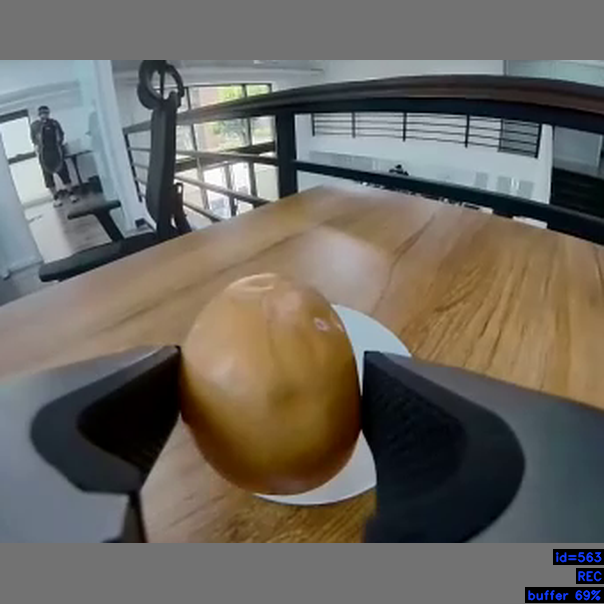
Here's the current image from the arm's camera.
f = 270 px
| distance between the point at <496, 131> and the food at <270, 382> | 612.9cm |
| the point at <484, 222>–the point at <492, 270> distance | 14.6cm |
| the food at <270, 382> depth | 7.8cm |
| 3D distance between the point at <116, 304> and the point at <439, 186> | 64.0cm |
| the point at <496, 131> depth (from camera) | 386.5cm |
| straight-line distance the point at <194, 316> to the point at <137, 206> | 267.7cm |
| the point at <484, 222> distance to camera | 38.7cm |
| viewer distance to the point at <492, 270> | 29.3cm |
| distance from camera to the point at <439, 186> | 53.5cm |
